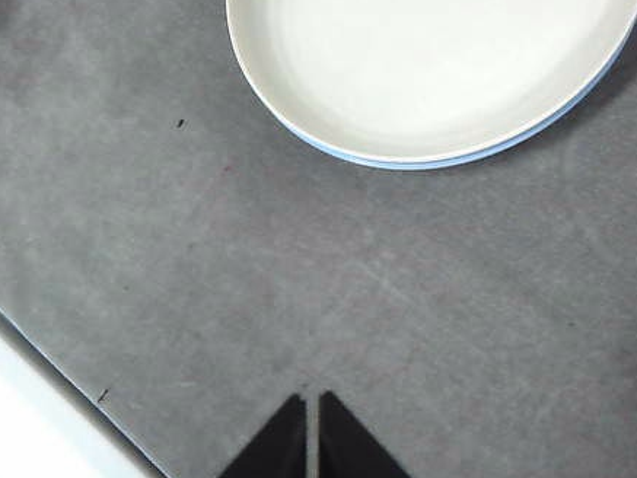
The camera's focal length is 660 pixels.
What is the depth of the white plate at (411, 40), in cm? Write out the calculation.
Physical size ≈ 18.7 cm
Edges: (232, 39), (624, 39)
Size in pixels = 624 - 232 = 392 px
Depth = focal length · physical size / size in pixels = 660 · 18.7 / 392 = 31.5 cm
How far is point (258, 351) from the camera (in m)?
0.336
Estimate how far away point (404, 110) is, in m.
0.330
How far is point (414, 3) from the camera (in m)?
0.343
